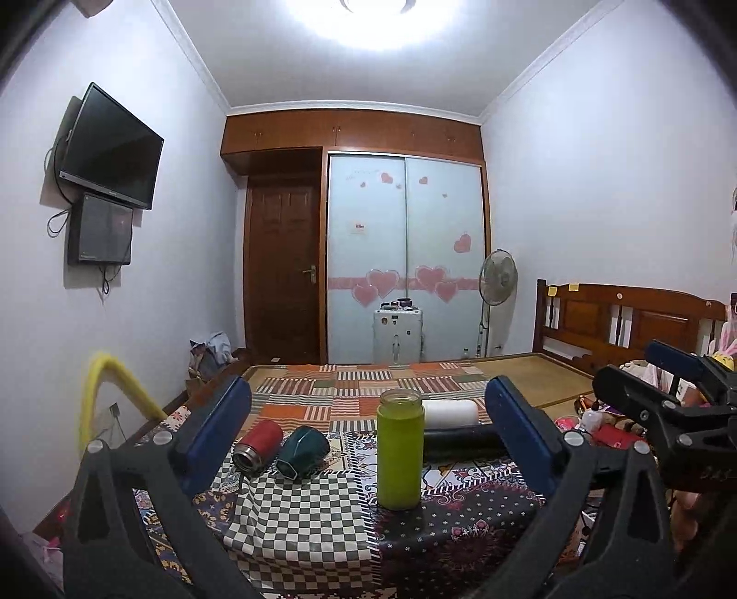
Range to point (437, 184)? -> 7.9ft.
I'm trying to figure out if point (564, 174) or point (518, 348) is closer to the camera. Which? -> Point (564, 174).
Point (496, 498): less than 0.6ft from camera? Answer yes or no. -> No.
Say which is nearer to the lens: point (295, 391) or point (471, 96). -> Point (295, 391).
How far does the camera sit from point (309, 266)? -> 9.7ft.
I'd like to know the distance between point (496, 498) and point (309, 266). -> 9.3ft.
